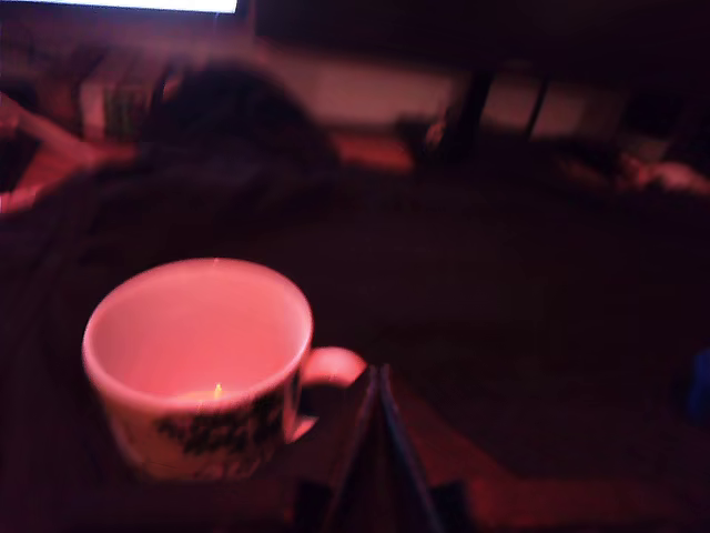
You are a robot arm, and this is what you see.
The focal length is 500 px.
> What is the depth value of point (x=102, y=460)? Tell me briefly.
Looking through the camera, point (x=102, y=460) is about 0.215 m away.
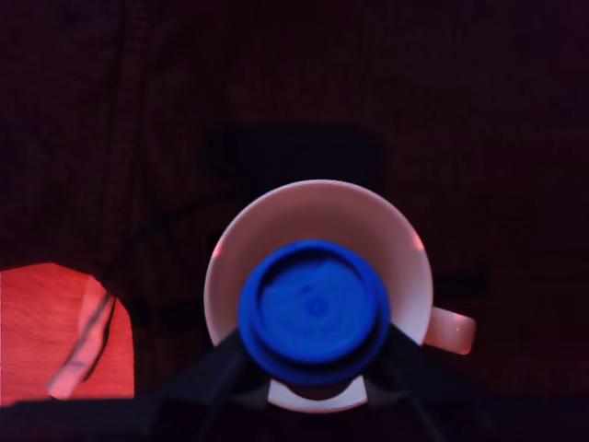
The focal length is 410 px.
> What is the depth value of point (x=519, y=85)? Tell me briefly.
Looking through the camera, point (x=519, y=85) is about 0.244 m away.
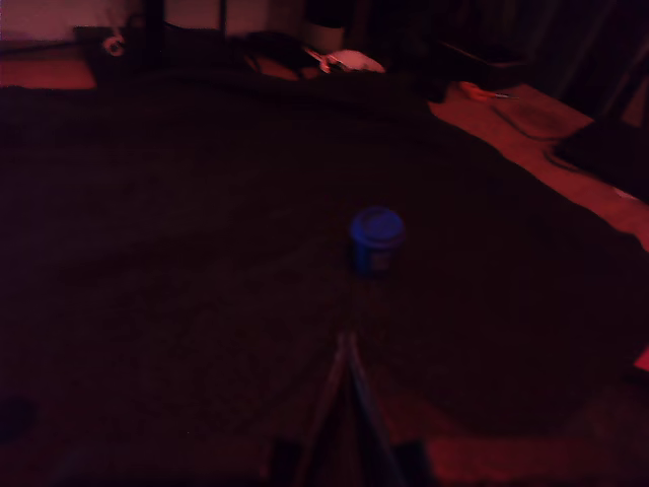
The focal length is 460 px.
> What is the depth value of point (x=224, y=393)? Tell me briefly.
Looking through the camera, point (x=224, y=393) is about 0.237 m away.
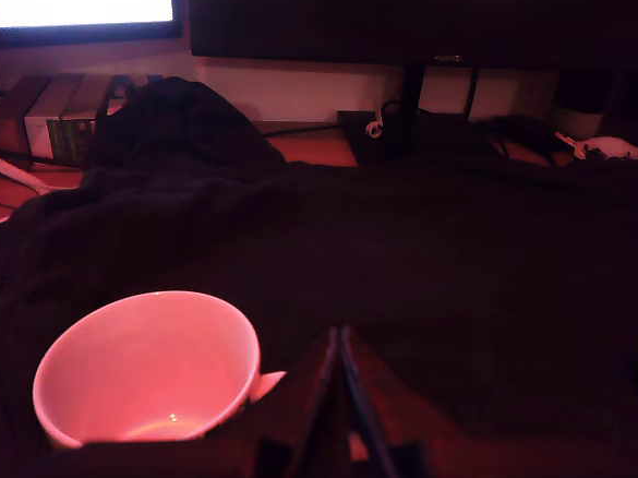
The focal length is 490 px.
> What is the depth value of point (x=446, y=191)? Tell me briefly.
Looking through the camera, point (x=446, y=191) is about 0.485 m away.
